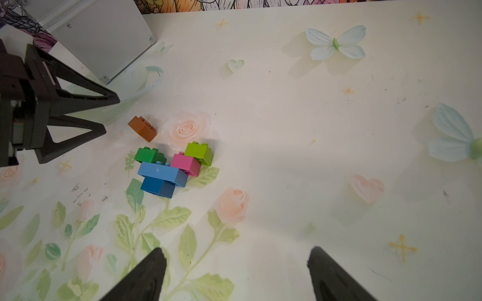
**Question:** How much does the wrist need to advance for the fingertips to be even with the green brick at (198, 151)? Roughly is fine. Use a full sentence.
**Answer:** For the fingertips to be even with the green brick at (198, 151), the arm must advance 16cm.

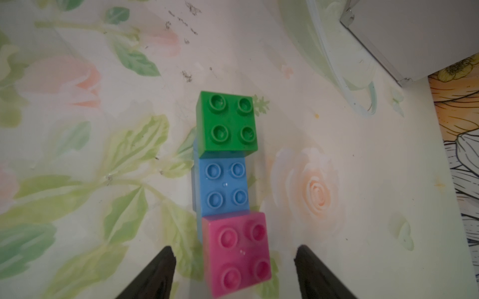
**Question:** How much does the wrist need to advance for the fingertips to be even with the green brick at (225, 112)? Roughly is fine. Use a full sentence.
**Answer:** For the fingertips to be even with the green brick at (225, 112), the arm must advance 4cm.

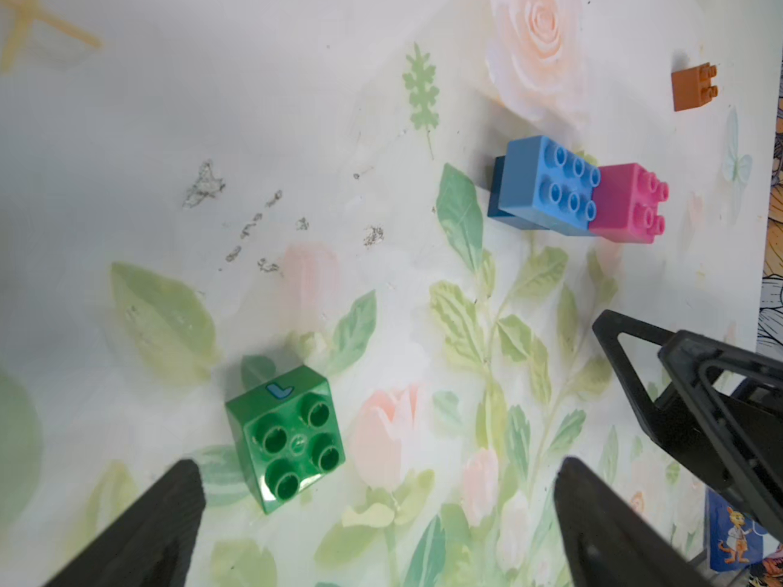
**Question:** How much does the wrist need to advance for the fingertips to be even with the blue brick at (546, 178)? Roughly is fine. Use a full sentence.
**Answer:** For the fingertips to be even with the blue brick at (546, 178), the arm must advance 12cm.

